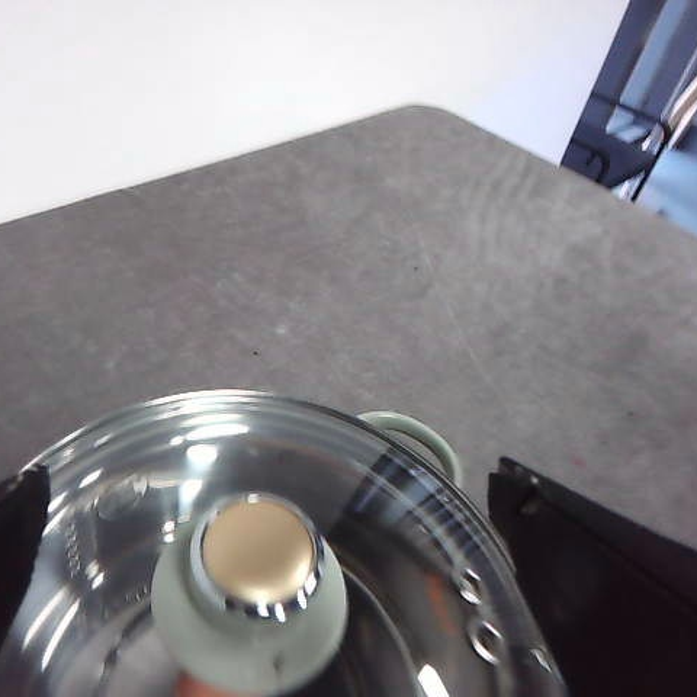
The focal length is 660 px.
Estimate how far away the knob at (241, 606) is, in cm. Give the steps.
Actual span ≈ 6.5 cm
Opposite edges: (175, 657), (326, 543)
Span in the image = √((326 - 175)² + (657 - 543)²) = 189 px
Depth = focal length · actual span / span in the image = 660 · 6.5 / 189 = 22.7 cm
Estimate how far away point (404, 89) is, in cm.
98.2
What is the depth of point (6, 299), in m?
0.593
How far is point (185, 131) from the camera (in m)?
0.765
